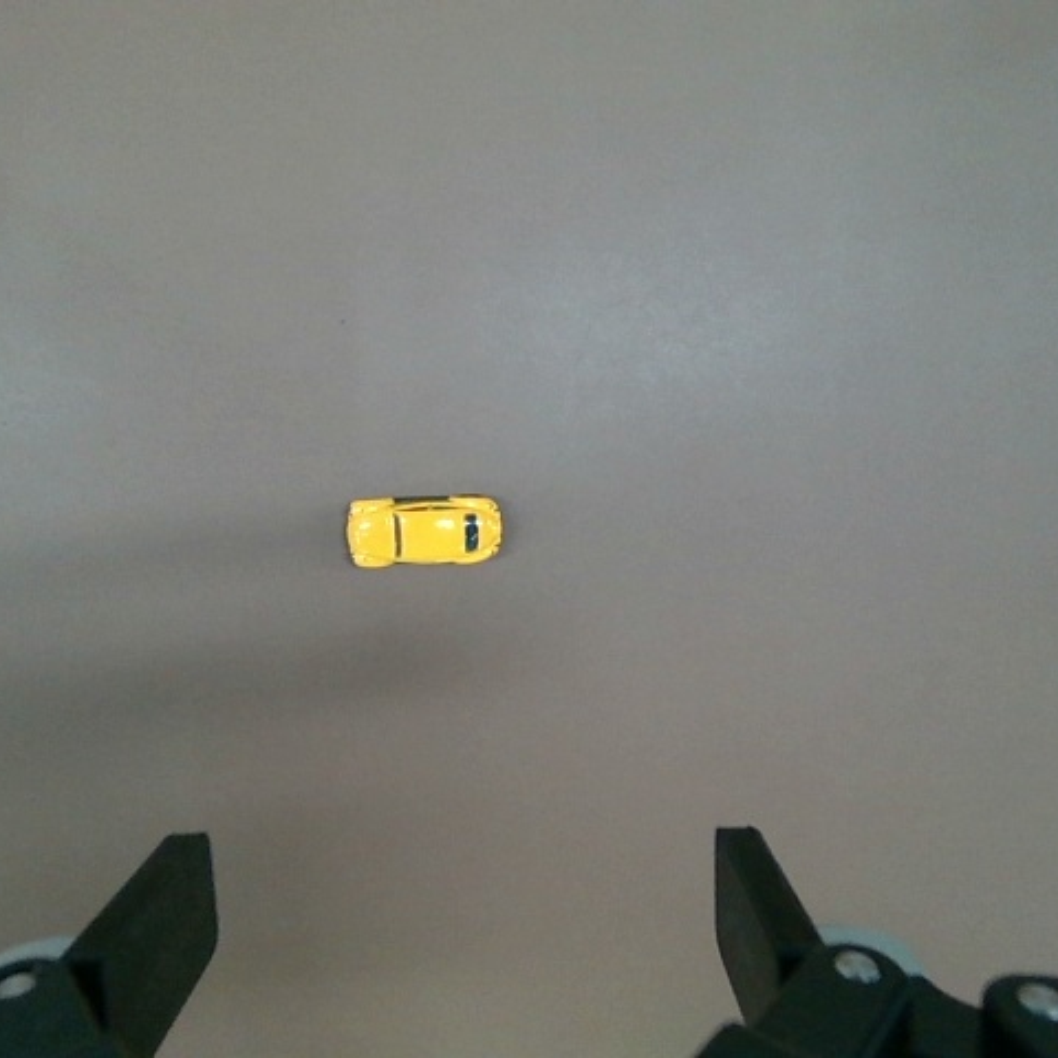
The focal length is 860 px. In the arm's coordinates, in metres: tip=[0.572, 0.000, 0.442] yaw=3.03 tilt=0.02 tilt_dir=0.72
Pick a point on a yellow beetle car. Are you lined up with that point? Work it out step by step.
Yellow beetle car: pixel (426, 530)
Spot straight below the gripper: (508, 537)
Offset right in the image ≈ -0.053 m
Offset up in the image ≈ 0.011 m
Image right, in the arm's axes = (cos(yaw), sin(yaw)) = (cos(3.03), sin(3.03)) = (-0.994, 0.111)
Image up, in the arm's axes = (-sin(yaw), cos(yaw)) = (-0.111, -0.994)
Move = offset right × image right + offset up × image up = -0.053 × (-0.994, 0.111) + 0.011 × (-0.111, -0.994) = (0.051, -0.017) m
Target = tip + move = (0.572, 0.000) + (0.051, -0.017) = (0.623, -0.017) m
Distance to move = √(0.051² + (-0.017)²) = 0.054 m
Lined up (within 0.02 m)? 0.054 ≥ 0.02, so no
